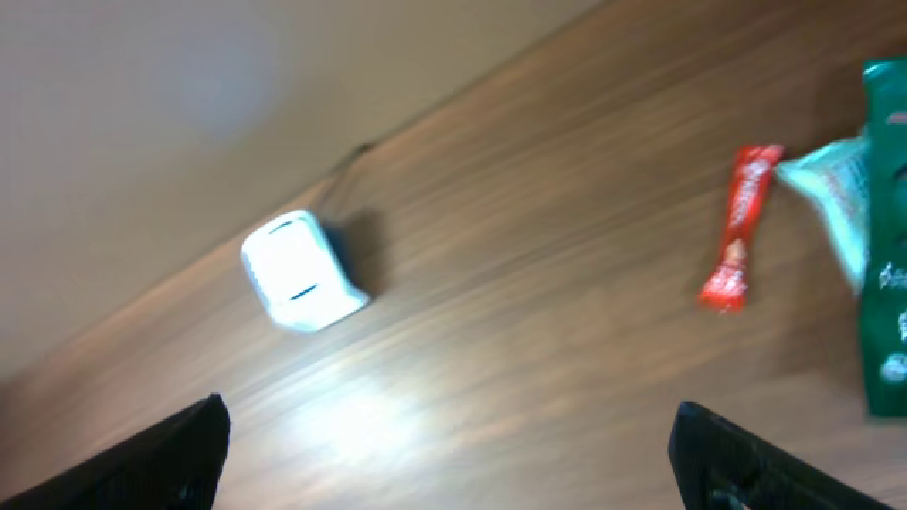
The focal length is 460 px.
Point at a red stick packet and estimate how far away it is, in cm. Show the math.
Pixel: (739, 224)
Edge pixels: (719, 308), (763, 144)
Apparent size = √((763 − 719)² + (308 − 144)²) = 170 px
True size ≈ 15.6 cm
Depth = focal length × true size ÷ apparent size = 460 × 15.6 ÷ 170 = 42.2 cm
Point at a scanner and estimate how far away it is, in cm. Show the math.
Pixel: (302, 269)
Edge pixels: (264, 224), (330, 324)
Apparent size = √((330 − 264)² + (324 − 224)²) = 120 px
True size ≈ 14.1 cm
Depth = focal length × true size ÷ apparent size = 460 × 14.1 ÷ 120 = 54.0 cm
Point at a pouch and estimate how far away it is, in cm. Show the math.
Pixel: (885, 242)
Edge pixels: (882, 58), (882, 417)
Apparent size = 417 − 58 = 359 px
True size ≈ 28.3 cm
Depth = focal length × true size ÷ apparent size = 460 × 28.3 ÷ 359 = 36.3 cm
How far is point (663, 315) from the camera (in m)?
0.426
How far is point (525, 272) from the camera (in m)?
0.490
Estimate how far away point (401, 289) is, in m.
0.545
